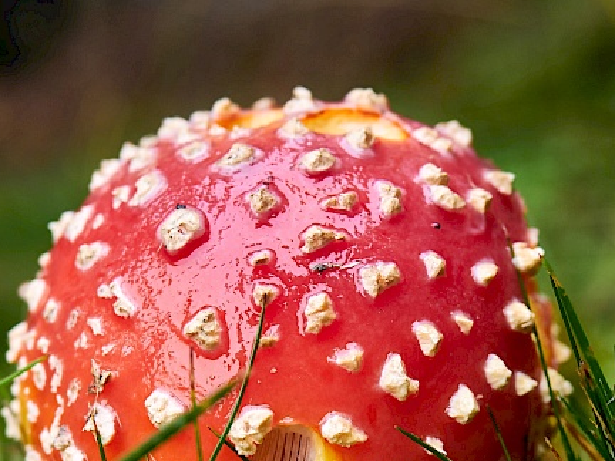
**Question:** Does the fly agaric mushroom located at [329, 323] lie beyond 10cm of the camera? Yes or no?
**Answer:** yes

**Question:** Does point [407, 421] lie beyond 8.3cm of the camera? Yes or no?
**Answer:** yes

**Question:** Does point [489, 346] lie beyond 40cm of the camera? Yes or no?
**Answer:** no

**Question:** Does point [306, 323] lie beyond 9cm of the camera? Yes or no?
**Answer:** yes

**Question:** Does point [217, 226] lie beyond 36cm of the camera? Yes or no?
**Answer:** no

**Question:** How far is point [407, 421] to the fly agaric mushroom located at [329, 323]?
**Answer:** The straight-line distance between point [407, 421] and the fly agaric mushroom located at [329, 323] is 16mm.

